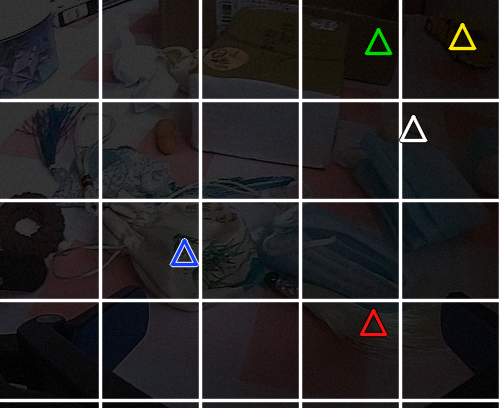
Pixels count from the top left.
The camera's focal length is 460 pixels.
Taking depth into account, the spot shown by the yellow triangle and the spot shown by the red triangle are 38.5 cm apart.
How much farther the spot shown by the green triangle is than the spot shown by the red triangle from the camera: 16.0 cm.
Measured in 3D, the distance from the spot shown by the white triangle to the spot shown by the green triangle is 9.2 cm.
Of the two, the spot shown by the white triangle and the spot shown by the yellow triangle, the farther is the spot shown by the yellow triangle.
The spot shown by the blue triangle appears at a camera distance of 20.4 cm.
